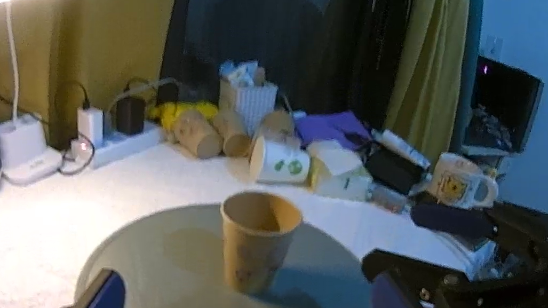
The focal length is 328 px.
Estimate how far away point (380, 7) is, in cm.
102.7
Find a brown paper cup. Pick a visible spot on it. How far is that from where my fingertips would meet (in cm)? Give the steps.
Where the fingertips would meet: at (245, 272), depth: about 13.1 cm
Brown paper cup: at (258, 242), depth: about 26.8 cm
Forward = object depth - fingertip depth = 26.8 - 13.1 = 13.7 cm
Right of the fingertips: about 1.0 cm
Down from the fingertips: about 1.1 cm
Distance = sqrt(forward^2 + right^2 + down^2) = sqrt(13.7^2 + 1.0^2 + 1.1^2) = 13.8 cm
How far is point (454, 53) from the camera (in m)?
0.985
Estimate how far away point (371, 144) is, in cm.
67.7
